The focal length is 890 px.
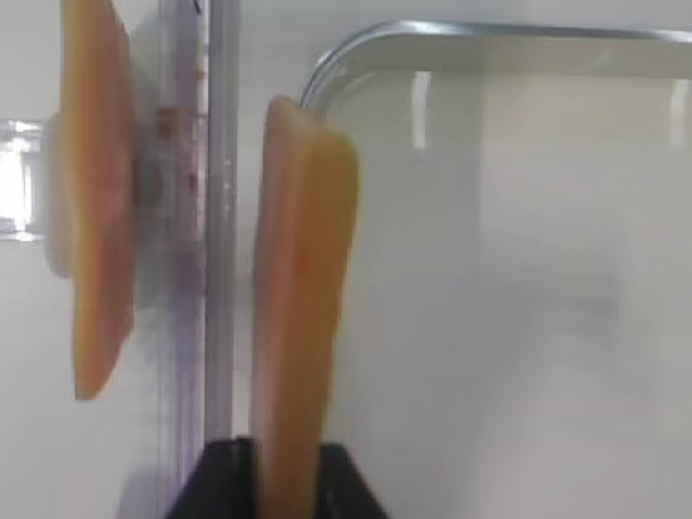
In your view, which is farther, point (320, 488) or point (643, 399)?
point (643, 399)

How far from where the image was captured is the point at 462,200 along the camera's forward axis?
10.73 inches

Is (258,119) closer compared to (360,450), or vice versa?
(258,119)

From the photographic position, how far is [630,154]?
0.910 ft

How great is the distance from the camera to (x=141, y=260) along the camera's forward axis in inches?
10.13

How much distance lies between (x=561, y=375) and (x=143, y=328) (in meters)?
0.130

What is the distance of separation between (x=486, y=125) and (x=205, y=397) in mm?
117

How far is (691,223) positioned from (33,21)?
0.663 feet

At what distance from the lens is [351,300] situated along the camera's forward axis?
0.273 meters

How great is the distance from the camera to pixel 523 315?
0.281m

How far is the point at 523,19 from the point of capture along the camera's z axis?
26.2 centimetres

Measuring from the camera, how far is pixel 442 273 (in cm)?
27.5

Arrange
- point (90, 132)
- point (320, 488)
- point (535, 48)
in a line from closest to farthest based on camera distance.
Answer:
1. point (320, 488)
2. point (90, 132)
3. point (535, 48)

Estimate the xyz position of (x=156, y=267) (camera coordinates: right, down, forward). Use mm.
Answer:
(-56, 2, 259)

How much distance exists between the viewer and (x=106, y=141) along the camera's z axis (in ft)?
0.562

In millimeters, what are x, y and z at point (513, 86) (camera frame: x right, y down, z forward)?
(49, -51, 269)

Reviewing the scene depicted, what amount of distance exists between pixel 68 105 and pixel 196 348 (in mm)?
120

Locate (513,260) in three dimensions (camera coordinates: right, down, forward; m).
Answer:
(0.051, 0.000, 0.278)

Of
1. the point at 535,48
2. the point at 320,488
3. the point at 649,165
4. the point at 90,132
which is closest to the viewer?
the point at 320,488

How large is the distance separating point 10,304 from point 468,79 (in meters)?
0.150

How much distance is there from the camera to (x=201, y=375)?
266 millimetres

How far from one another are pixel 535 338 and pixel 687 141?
0.242ft

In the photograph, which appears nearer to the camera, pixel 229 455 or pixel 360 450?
pixel 229 455
